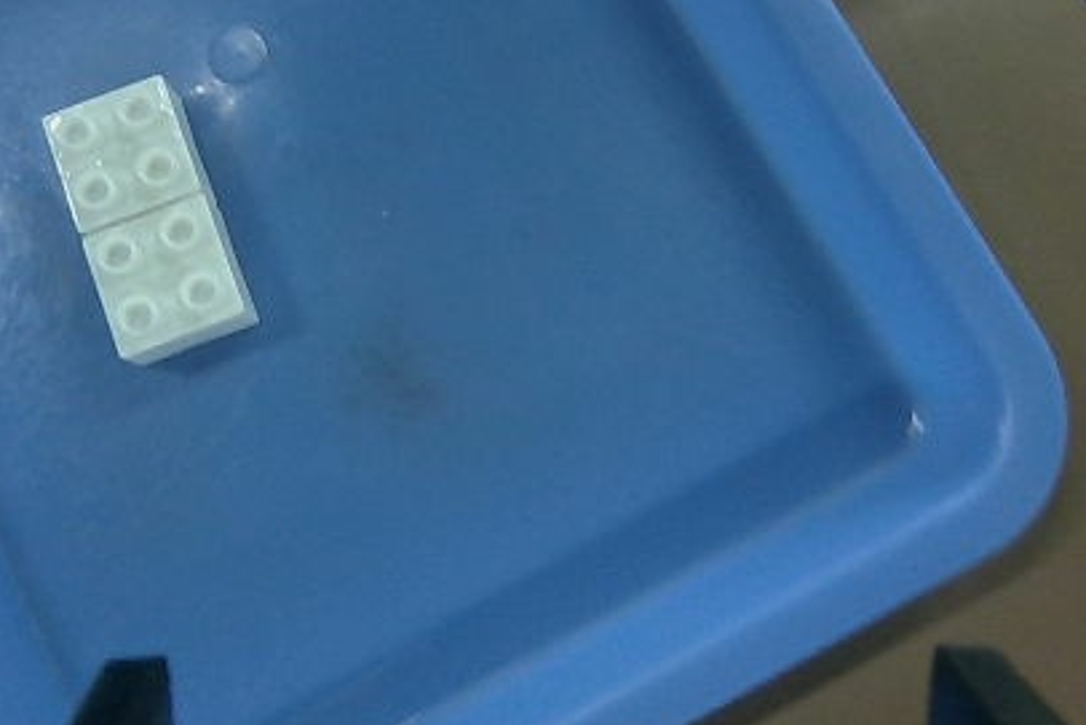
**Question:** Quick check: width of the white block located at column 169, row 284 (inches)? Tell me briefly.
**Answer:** 1.3 inches wide.

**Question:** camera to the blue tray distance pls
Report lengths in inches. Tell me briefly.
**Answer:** About 12.3 inches.

